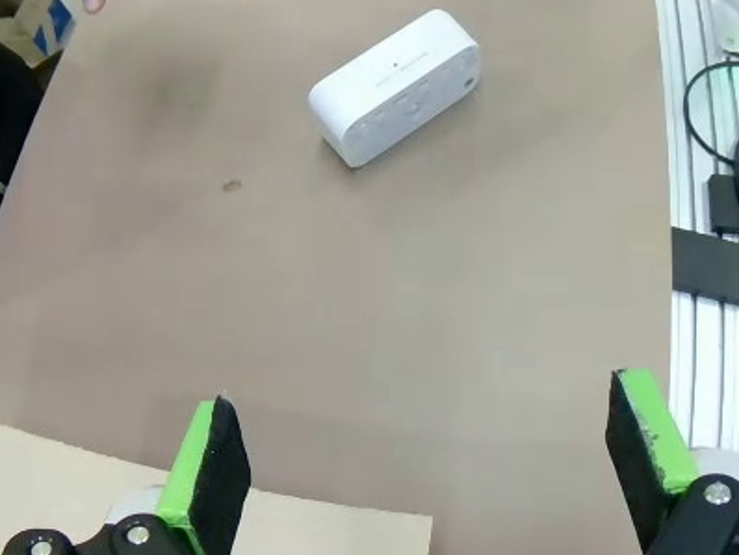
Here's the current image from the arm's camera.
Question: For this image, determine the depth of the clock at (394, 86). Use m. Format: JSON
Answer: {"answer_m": 0.491}

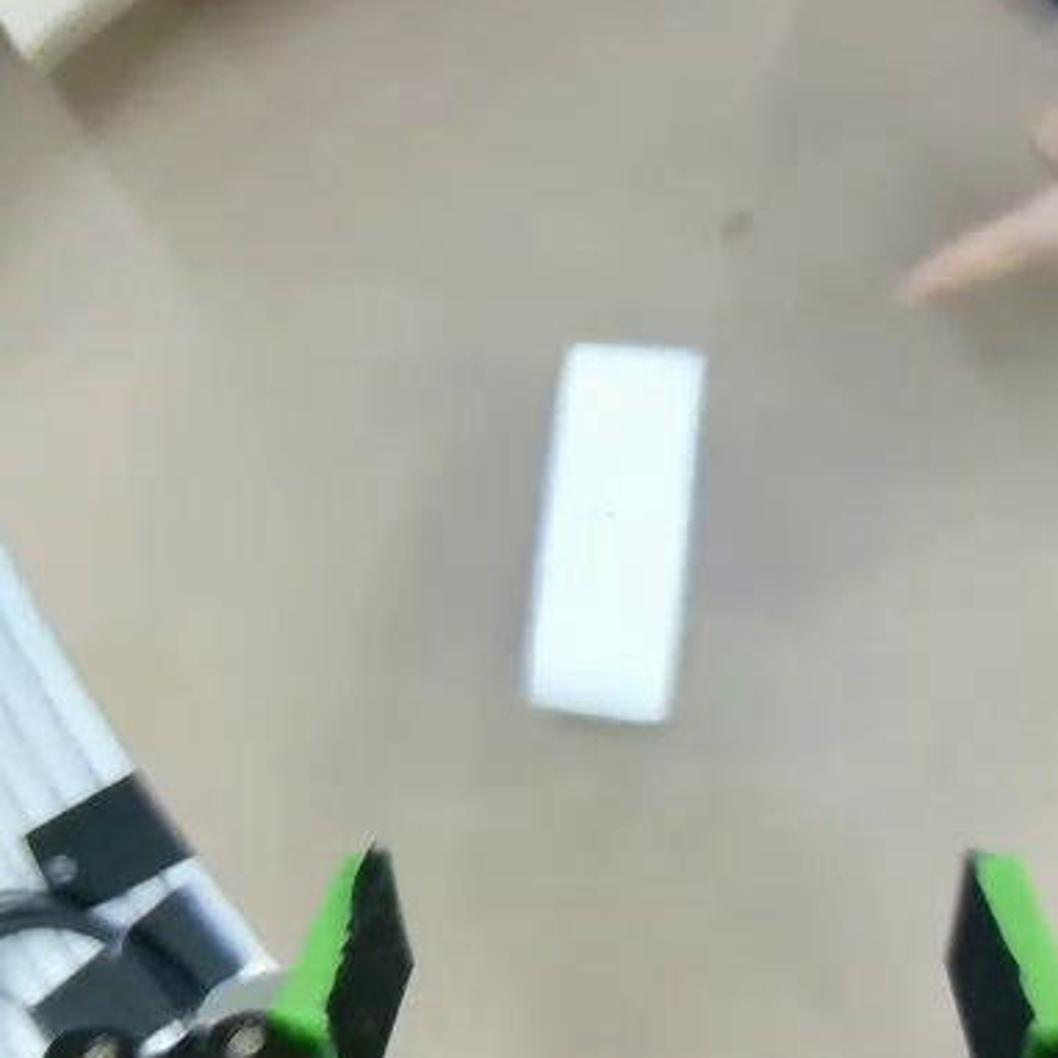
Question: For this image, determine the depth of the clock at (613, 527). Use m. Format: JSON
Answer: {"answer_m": 0.340}

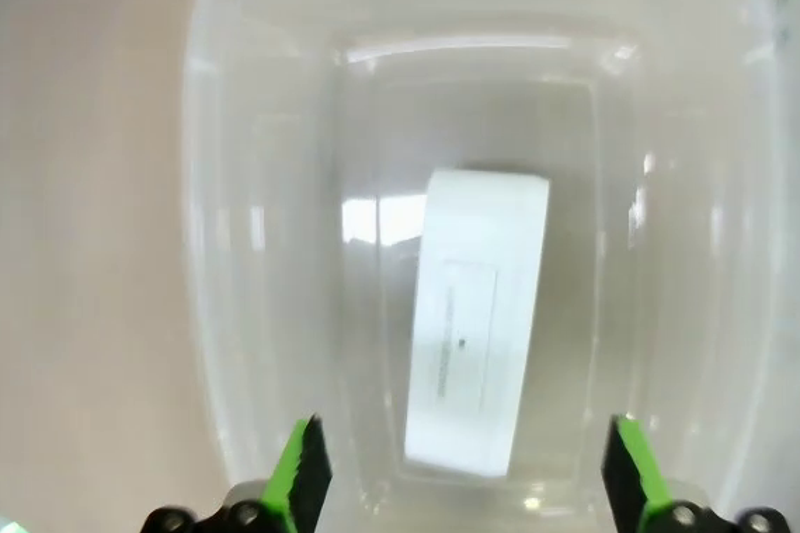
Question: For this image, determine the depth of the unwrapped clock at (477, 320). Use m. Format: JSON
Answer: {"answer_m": 0.203}

